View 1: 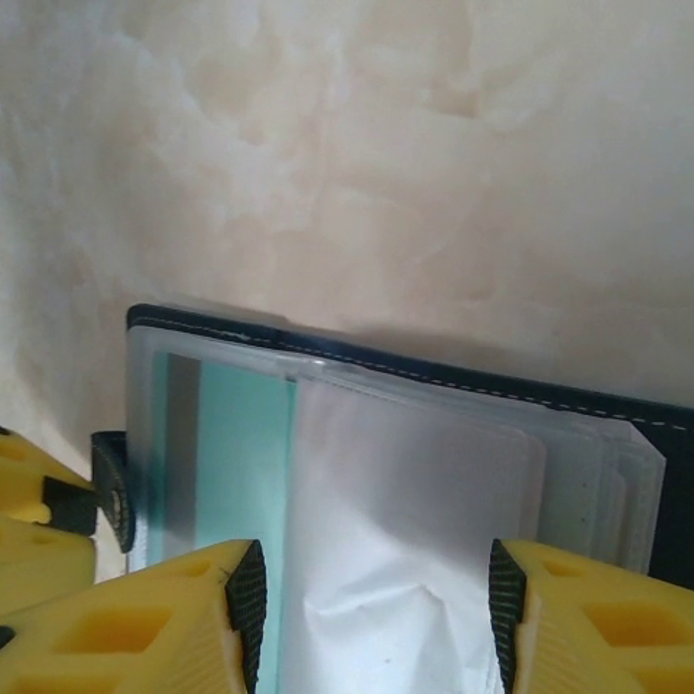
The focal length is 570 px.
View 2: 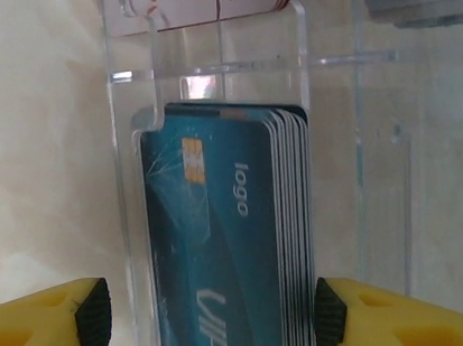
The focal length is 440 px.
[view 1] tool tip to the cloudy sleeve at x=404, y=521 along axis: 1.4 cm.
